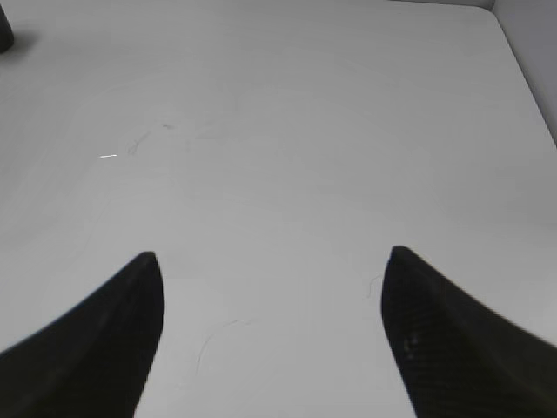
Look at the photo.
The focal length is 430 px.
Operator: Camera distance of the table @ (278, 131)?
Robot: Around 44.2 centimetres.
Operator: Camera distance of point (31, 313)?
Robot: Around 31.5 centimetres.
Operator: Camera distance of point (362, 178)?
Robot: Around 40.7 centimetres.
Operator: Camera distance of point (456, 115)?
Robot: Around 46.6 centimetres.
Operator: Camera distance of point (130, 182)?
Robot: Around 39.3 centimetres.
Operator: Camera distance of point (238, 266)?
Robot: Around 34.5 centimetres.
